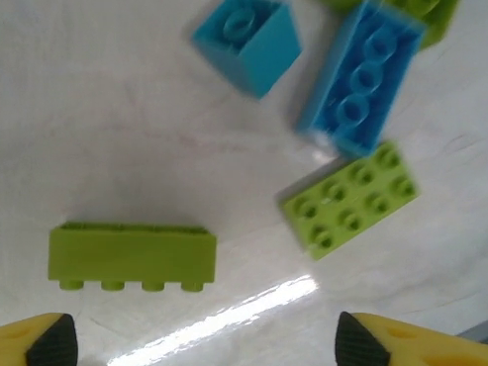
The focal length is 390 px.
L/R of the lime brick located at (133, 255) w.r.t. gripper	left
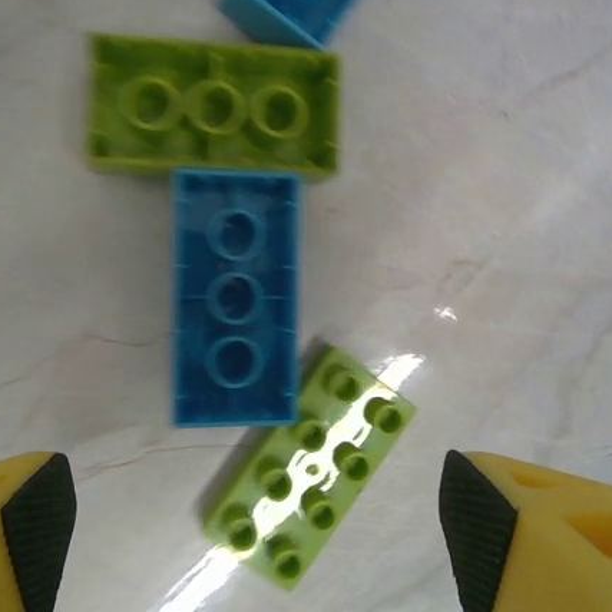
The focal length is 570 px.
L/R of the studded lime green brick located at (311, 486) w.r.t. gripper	right
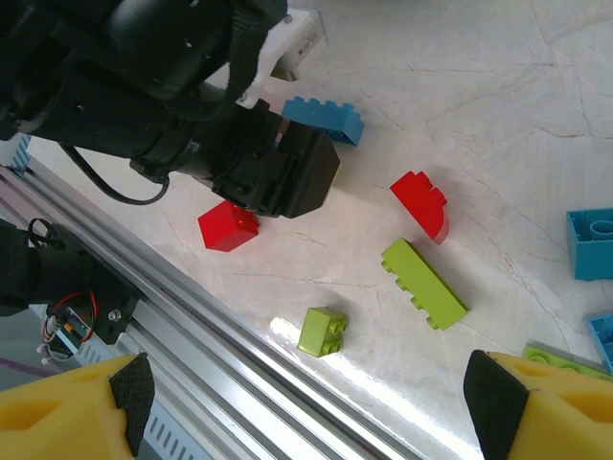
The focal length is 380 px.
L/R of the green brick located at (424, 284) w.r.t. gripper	right
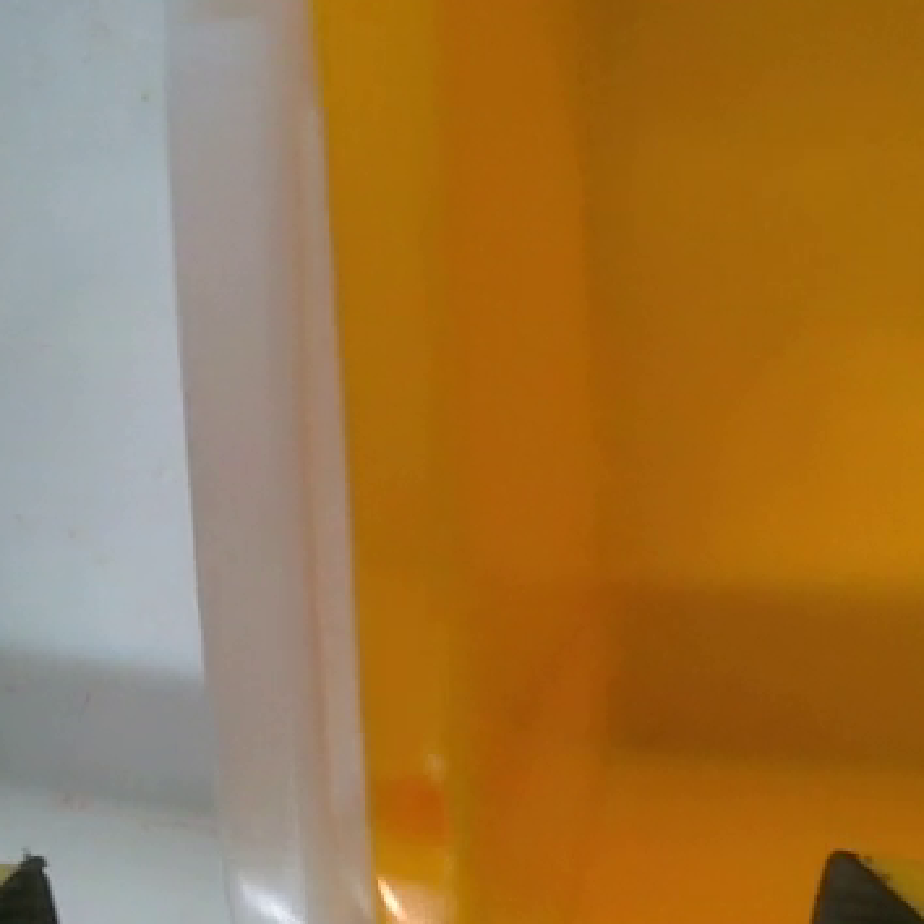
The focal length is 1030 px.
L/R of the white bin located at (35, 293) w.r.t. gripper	left
